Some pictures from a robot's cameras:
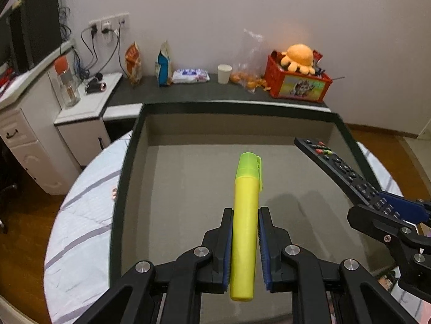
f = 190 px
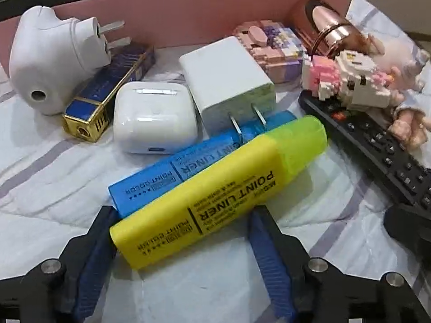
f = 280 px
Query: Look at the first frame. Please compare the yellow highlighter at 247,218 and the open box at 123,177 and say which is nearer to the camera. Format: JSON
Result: {"result": "yellow highlighter"}
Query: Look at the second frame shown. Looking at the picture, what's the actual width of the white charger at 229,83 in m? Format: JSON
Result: {"result_m": 0.038}
